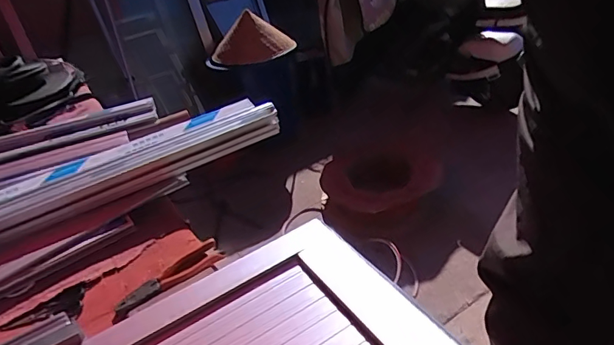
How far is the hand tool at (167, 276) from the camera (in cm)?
69.7
